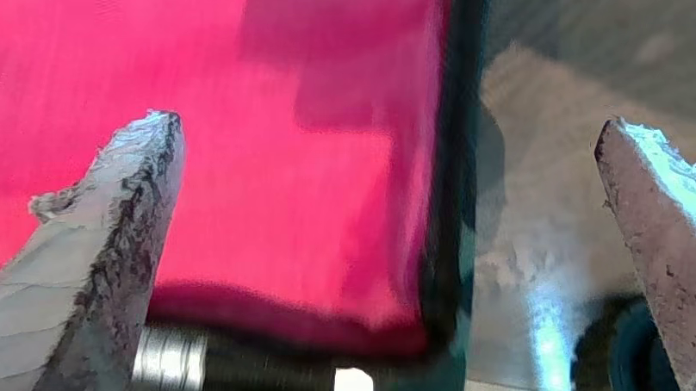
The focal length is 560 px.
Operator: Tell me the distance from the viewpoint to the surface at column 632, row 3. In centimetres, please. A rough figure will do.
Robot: The surface at column 632, row 3 sits about 19 cm away.
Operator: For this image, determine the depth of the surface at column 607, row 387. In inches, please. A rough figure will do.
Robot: 17 in or so.
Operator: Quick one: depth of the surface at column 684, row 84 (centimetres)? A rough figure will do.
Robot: It's 22 cm away.
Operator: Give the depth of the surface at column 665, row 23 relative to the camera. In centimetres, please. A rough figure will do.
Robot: The depth is 19 cm.
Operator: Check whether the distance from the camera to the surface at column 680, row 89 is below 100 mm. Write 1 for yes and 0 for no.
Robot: 0
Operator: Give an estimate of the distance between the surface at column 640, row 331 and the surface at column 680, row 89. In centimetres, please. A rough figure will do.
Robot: 28 cm or so.
